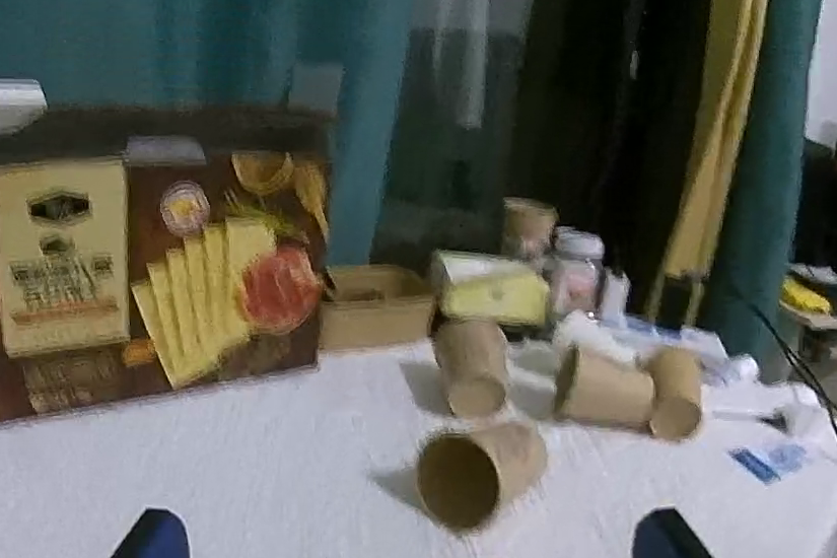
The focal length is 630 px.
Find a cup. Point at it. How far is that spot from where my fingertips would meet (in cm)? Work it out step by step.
Where the fingertips would meet: at (406, 506), depth ≈ 13.1 cm
Cup: at (468, 475), depth ≈ 44.5 cm
Ahead = object depth - fingertip depth = 44.5 - 13.1 = 31.4 cm
Right of the fingertips ≈ 4.4 cm
Down from the fingertips ≈ 6.1 cm
Straight-line distance = sqrt(ahead^2 + right^2 + down^2) = sqrt(31.4^2 + 4.4^2 + 6.1^2) = 32.3 cm
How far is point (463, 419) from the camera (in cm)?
57.2
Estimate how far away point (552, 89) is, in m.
1.335
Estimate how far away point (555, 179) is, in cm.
138.0
